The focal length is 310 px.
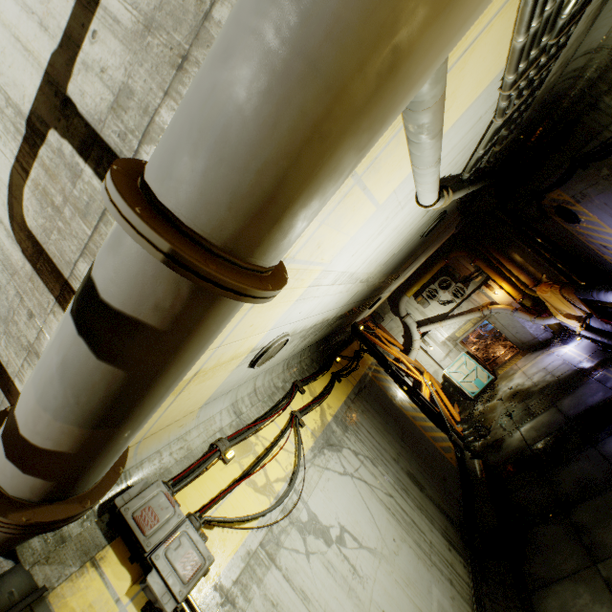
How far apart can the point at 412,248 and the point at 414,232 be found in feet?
6.63

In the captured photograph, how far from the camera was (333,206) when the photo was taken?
251cm

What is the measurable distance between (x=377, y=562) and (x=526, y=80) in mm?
7207

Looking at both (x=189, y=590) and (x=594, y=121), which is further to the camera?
(x=594, y=121)

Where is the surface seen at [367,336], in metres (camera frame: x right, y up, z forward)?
(3.11, -1.52, 15.41)

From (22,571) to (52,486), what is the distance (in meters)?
2.46

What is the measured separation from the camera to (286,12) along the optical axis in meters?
0.65

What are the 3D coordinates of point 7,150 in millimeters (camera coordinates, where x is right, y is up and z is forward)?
(-2001, 1040, 2049)

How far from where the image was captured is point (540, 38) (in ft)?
8.34

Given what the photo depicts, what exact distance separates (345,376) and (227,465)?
19.1 feet

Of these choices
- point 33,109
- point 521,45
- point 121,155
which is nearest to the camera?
point 121,155

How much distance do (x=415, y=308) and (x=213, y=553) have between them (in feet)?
54.7

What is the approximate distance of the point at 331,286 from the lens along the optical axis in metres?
4.80

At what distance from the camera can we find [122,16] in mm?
1571

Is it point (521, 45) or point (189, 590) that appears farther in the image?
point (189, 590)

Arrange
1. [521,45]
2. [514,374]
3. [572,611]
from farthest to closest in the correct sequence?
[514,374]
[572,611]
[521,45]

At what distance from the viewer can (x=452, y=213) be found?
9.33 m

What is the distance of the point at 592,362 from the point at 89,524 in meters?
15.1

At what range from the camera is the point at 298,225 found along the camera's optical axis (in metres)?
0.93

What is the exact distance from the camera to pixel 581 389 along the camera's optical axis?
10.5m

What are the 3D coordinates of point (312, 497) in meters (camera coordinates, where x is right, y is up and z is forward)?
(0.11, -3.38, 5.39)

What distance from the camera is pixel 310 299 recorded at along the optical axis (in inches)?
176

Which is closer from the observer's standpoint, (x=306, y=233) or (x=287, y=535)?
(x=306, y=233)
